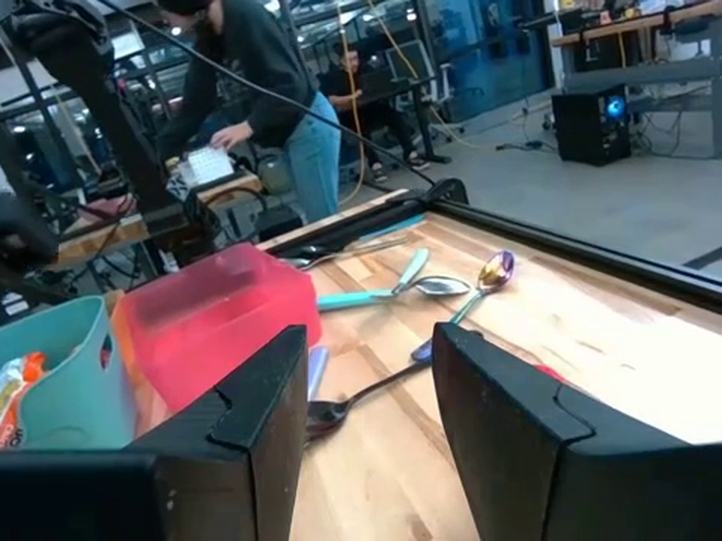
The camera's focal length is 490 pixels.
<question>Which is closer to the camera if you compare the point at (x=48, y=361) and the point at (x=635, y=223)?</question>
<answer>Of the two, the point at (x=48, y=361) and the point at (x=635, y=223), the one nearest the camera is the point at (x=48, y=361).</answer>
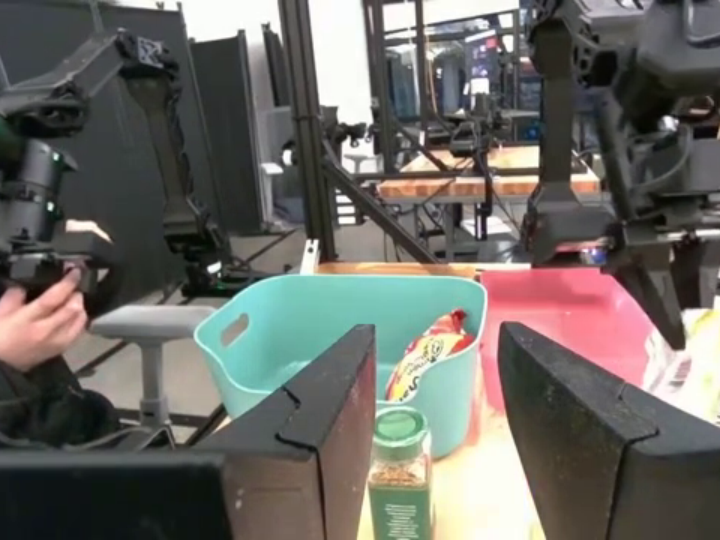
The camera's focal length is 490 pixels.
<question>Which is closer to the camera if you compare the point at (x=564, y=335) and the point at (x=248, y=24)?</question>
<answer>Of the two, the point at (x=564, y=335) and the point at (x=248, y=24), the one nearest the camera is the point at (x=564, y=335).</answer>
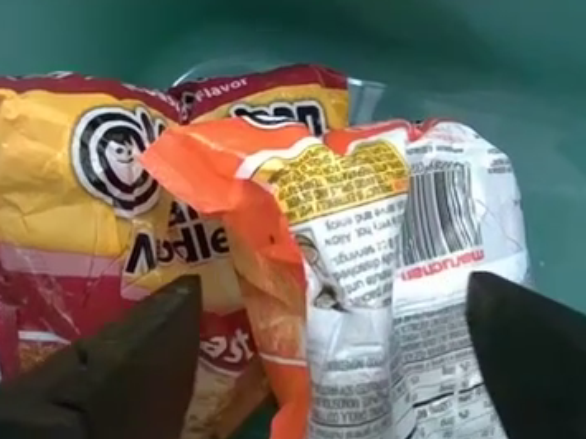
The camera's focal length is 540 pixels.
<question>Which is closer to the camera if you compare the point at (x=500, y=410) and the point at (x=159, y=65)?</question>
<answer>Of the two, the point at (x=500, y=410) and the point at (x=159, y=65), the one nearest the camera is the point at (x=500, y=410).</answer>
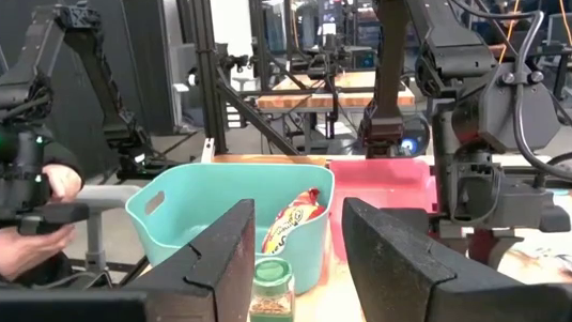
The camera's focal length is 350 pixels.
<question>Which is closer to the camera if you compare the point at (x=164, y=34) and the point at (x=399, y=9)?</question>
<answer>Of the two, the point at (x=164, y=34) and the point at (x=399, y=9), the one nearest the camera is the point at (x=399, y=9).</answer>
